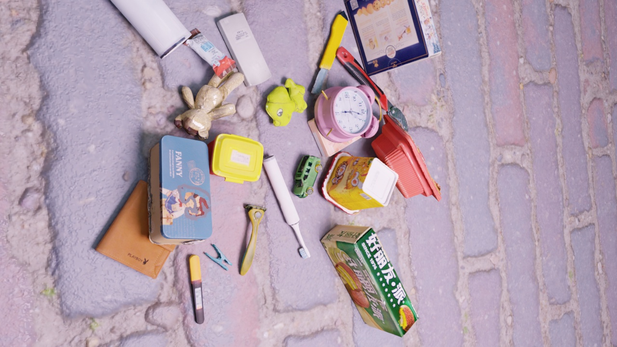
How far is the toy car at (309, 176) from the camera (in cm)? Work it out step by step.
Opposite edges: (314, 156), (298, 197)
Real size across the line of sight ≈ 8.9 cm
Apparent size = √((314 - 298)² + (197 - 156)²) = 44 px
Focal length ≈ 440 px
Depth = focal length · real size / apparent size = 440 · 8.9 / 44 = 89.0 cm
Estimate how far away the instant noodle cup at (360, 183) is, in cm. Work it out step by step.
Opposite edges: (327, 171), (391, 196)
Real size across the line of sight ≈ 14.2 cm
Apparent size = √((391 - 327)² + (196 - 171)²) = 69 px
Depth = focal length · real size / apparent size = 440 · 14.2 / 69 = 90.6 cm
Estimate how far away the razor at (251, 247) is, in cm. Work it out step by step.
Opposite edges: (249, 204), (243, 275)
Real size across the line of sight ≈ 13.4 cm
Apparent size = √((249 - 243)² + (275 - 204)²) = 71 px
Depth = focal length · real size / apparent size = 440 · 13.4 / 71 = 83.0 cm
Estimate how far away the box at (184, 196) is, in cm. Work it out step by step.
Opposite edges: (178, 136), (180, 243)
Real size across the line of sight ≈ 17.4 cm
Apparent size = √((180 - 178)² + (243 - 136)²) = 107 px
Depth = focal length · real size / apparent size = 440 · 17.4 / 107 = 71.6 cm
